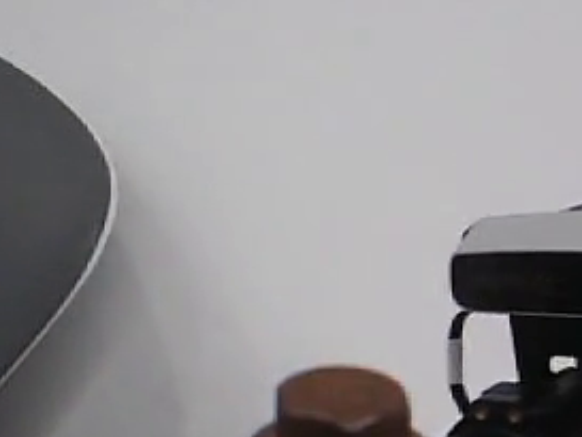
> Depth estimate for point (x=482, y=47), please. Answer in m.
0.724 metres
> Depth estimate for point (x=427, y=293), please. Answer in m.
0.772 metres
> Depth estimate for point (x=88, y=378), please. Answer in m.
0.964 metres
